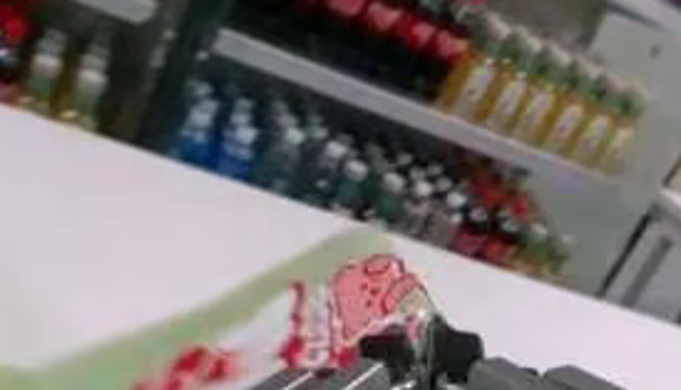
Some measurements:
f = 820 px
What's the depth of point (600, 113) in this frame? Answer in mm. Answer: 1586 mm.
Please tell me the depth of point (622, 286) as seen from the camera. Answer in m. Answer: 1.54 m.
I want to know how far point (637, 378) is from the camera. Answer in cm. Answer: 66 cm.
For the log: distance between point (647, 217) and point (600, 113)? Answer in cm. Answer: 22 cm.
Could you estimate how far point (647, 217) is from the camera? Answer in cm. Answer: 159 cm.
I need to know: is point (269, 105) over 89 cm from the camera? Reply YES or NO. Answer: YES.
